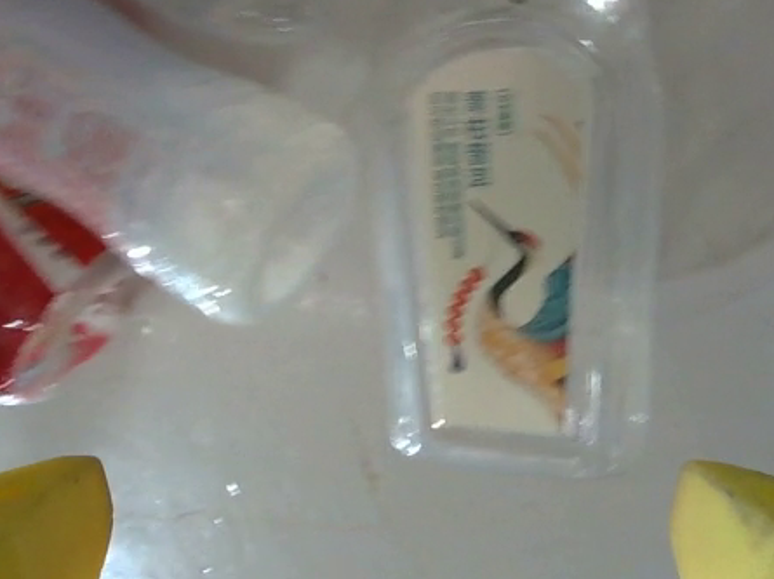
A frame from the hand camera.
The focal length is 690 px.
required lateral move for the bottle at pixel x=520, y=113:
right
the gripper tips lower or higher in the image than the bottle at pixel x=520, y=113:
lower
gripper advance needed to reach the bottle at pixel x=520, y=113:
2.0 in
